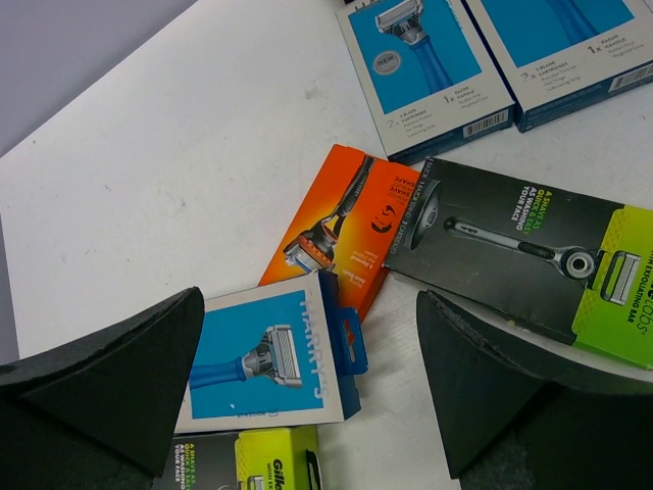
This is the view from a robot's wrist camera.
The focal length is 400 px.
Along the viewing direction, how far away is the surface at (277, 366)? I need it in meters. 0.318
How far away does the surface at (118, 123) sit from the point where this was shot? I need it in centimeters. 54.8
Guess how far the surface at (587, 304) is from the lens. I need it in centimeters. 25.5
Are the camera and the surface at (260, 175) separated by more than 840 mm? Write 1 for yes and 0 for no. 0
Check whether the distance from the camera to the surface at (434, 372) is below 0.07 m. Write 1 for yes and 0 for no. 0
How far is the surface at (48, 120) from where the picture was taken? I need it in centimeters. 60.7
